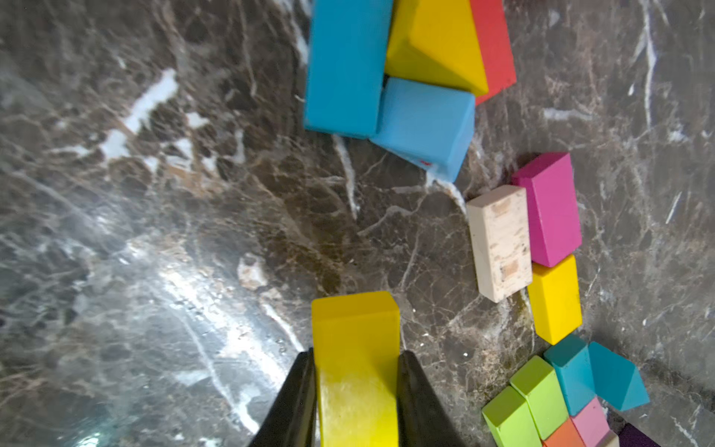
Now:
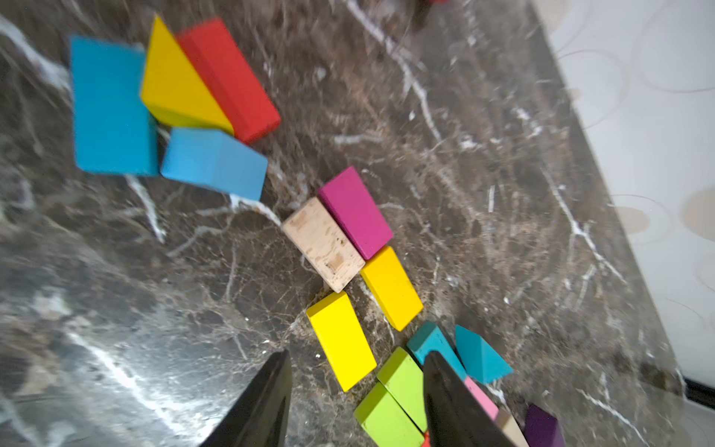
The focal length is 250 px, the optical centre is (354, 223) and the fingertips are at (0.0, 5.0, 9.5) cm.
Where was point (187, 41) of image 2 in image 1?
out of view
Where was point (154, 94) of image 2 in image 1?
[424, 36]
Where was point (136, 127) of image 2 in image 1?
[371, 78]
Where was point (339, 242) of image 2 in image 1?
[522, 249]
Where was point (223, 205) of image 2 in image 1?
[418, 182]
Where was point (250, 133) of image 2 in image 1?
[483, 98]
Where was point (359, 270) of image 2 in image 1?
[526, 284]
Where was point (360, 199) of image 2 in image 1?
[564, 194]
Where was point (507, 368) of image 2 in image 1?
[646, 397]
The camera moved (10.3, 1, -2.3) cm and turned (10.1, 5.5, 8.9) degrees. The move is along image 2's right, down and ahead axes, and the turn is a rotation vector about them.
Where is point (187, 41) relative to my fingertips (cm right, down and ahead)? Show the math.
In image 1: out of view, so can't triangulate
Estimated depth ~ 13.7 cm
Right of the camera ~ -9.2 cm
Down from the camera ~ -9.3 cm
Offset = (right, down, depth) - fingertips = (-9.2, -9.3, 13.7) - (0.0, 5.0, 9.5) = (-9.2, -14.3, 4.2) cm
Between the fingers? no
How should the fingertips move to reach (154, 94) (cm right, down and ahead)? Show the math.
In image 1: (424, 36)
Lens distortion: small
Corrected for the turn = (424, 36) rotated by (-10.1, -5.5, -8.9) degrees = (370, 94)
Disparity in x = 370 - 154 = 216 px
Pixels from centre = 370 - 354 = 16 px
Depth = (focal length * move right - pixels from centre * move ahead) / disparity = (250 * 10.3 - 16 * (-2.3)) / 216 = (2575 - (-36.8)) / 216 = 2611.8 / 216 = 12.1 cm
Right of the camera ~ -9.7 cm
Down from the camera ~ -5.9 cm
Offset = (right, down, depth) - fingertips = (-9.7, -5.9, 12.1) - (0.0, 5.0, 9.5) = (-9.7, -10.9, 2.6) cm
Between the fingers? no
